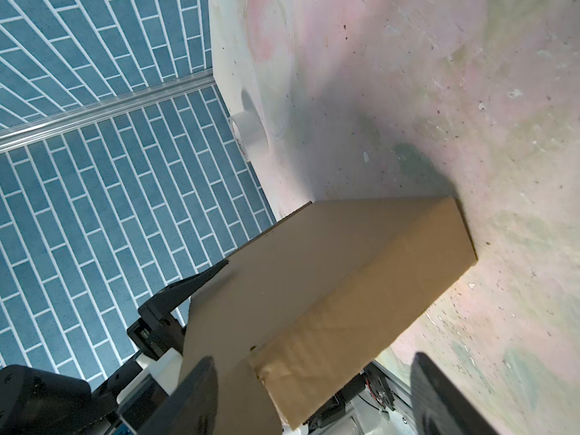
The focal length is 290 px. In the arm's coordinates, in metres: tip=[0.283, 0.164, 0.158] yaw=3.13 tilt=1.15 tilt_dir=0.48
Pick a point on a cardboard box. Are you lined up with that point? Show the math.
Cardboard box: pixel (315, 297)
Spot straight below the gripper: (577, 200)
Error right in the image ≈ -0.036 m
Error up in the image ≈ -0.054 m
Image right, in the arm's axes = (cos(yaw), sin(yaw)) = (cos(3.13), sin(3.13)) = (-1.000, 0.012)
Image up, in the arm's axes = (-sin(yaw), cos(yaw)) = (-0.012, -1.000)
Move = error right * image right + error up * image up = -0.036 * (-1.000, 0.012) + (-0.054) * (-0.012, -1.000) = (0.037, 0.054) m
Goal = tip + move = (0.283, 0.164) + (0.037, 0.054) = (0.320, 0.218) m
Distance to move = sqrt(0.037^2 + 0.054^2) = 0.065 m
Lined up (within 0.02 m)? 0.065 >= 0.02, so no
